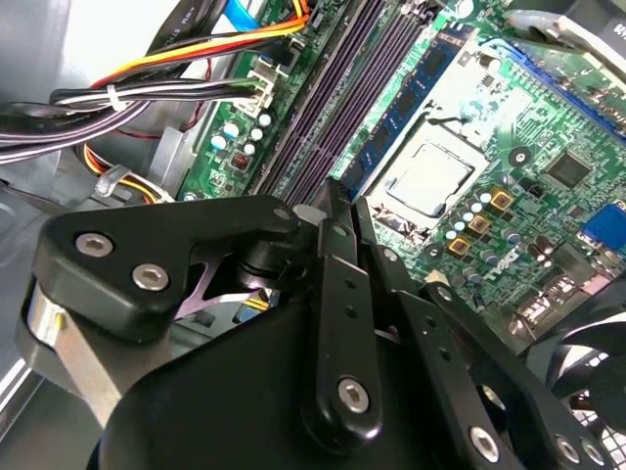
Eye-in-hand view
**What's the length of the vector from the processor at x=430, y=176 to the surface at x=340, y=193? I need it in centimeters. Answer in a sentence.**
The distance from the processor at x=430, y=176 to the surface at x=340, y=193 is 8.1 centimeters.

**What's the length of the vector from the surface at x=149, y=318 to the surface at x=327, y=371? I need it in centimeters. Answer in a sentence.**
The distance from the surface at x=149, y=318 to the surface at x=327, y=371 is 3.2 centimeters.

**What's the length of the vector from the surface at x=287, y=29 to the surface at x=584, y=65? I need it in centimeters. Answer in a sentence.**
The distance from the surface at x=287, y=29 to the surface at x=584, y=65 is 10.6 centimeters.

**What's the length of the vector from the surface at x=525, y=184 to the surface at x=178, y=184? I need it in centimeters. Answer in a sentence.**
The distance from the surface at x=525, y=184 to the surface at x=178, y=184 is 20.3 centimeters.

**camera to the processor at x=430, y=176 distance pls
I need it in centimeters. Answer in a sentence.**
The estimated depth of the processor at x=430, y=176 from the camera is 21.5 centimeters.

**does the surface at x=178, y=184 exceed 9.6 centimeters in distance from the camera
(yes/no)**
yes

